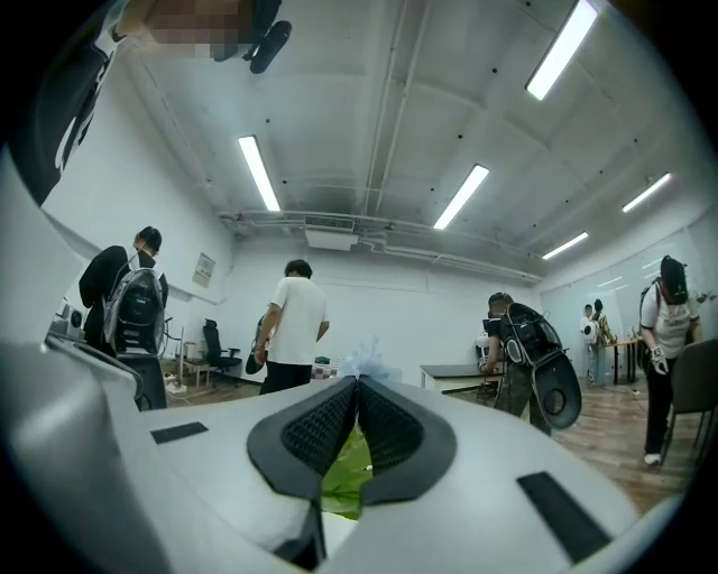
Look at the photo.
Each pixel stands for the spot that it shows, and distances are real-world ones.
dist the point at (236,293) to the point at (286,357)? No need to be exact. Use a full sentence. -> The vector from the point at (236,293) to the point at (286,357) has a length of 9 feet.
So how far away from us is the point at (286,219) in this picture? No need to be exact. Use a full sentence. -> In this image, the depth of the point at (286,219) is roughly 10 feet.
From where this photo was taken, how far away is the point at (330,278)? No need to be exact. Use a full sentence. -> The range from the camera to the point at (330,278) is 11 feet.
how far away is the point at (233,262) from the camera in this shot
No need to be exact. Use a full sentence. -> Measured from the camera, the point at (233,262) is 10 feet away.
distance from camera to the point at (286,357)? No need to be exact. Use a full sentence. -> From the lens, the point at (286,357) is about 4 feet away.
